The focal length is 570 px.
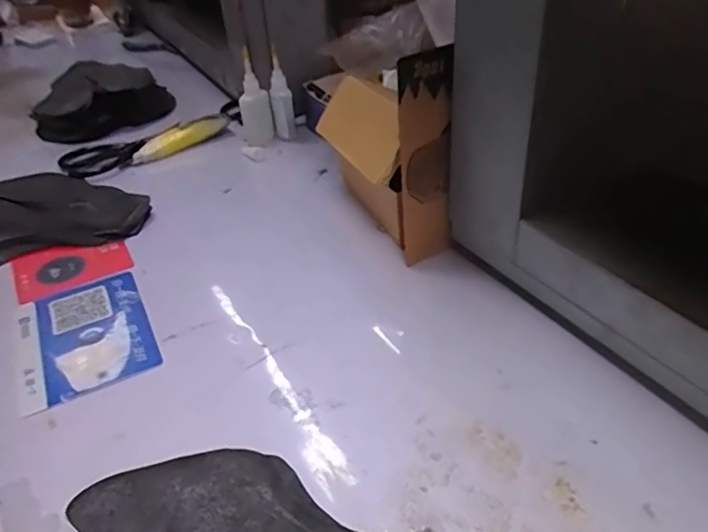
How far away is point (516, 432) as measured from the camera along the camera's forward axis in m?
0.434

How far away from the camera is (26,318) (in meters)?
0.580

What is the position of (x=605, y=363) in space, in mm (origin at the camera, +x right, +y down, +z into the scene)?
(223, 87, 503)

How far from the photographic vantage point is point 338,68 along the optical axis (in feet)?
2.901

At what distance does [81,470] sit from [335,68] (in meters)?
0.667

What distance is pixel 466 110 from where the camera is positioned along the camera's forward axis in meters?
0.513

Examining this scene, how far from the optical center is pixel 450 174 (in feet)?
1.857

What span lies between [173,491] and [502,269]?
0.342 meters

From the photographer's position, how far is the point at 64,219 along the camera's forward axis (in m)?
0.733

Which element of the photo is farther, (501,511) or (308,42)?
(308,42)

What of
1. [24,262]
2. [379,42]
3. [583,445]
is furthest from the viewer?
[379,42]

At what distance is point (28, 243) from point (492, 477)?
60.6 centimetres

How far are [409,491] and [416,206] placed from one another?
0.901ft

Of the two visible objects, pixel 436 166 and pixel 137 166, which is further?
pixel 137 166

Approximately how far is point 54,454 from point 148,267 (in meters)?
0.239

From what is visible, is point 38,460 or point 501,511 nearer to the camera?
point 501,511

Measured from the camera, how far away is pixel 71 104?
3.301 feet

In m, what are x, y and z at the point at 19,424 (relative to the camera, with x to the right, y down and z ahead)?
(-0.276, 0.131, 0.468)

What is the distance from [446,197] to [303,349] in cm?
21.0

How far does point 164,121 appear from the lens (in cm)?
98.8

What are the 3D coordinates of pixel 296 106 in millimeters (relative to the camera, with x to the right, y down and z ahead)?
(-87, -243, 861)

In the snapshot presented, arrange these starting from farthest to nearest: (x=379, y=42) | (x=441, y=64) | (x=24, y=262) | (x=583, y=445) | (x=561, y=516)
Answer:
(x=379, y=42)
(x=24, y=262)
(x=441, y=64)
(x=583, y=445)
(x=561, y=516)

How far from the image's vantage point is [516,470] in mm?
410
